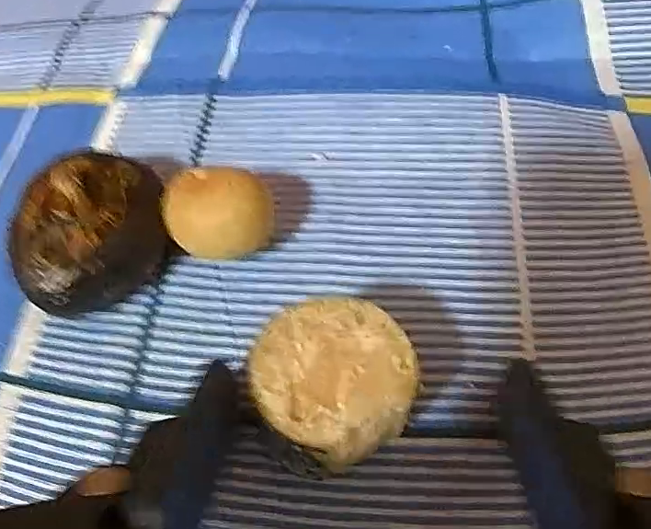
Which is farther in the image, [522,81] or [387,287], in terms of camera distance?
[522,81]

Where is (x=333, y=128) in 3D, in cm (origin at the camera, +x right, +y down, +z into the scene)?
(0.2, -4.2, 17.1)

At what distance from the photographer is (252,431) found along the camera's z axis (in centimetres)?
12.4

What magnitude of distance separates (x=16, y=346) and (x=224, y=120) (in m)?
0.096

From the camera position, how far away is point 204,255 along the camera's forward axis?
142mm

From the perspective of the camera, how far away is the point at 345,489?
0.116m

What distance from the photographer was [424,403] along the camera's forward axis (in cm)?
12.4

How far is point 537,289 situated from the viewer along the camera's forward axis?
0.137m

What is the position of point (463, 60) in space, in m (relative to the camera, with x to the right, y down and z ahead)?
(0.048, -0.071, 0.183)

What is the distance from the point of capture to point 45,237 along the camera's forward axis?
13.3 cm

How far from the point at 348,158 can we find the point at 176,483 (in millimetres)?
108

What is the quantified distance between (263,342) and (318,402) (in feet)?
0.053

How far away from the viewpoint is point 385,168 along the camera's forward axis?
6.34 inches

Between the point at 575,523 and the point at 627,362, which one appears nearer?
the point at 575,523

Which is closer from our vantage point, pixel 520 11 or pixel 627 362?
pixel 627 362

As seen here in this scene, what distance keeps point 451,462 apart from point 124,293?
91mm

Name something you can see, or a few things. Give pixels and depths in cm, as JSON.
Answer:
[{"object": "dark brown fruit", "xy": [86, 232], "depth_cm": 13.3}, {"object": "tan round fruit", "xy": [217, 213], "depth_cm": 13.6}]

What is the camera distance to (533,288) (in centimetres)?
13.7
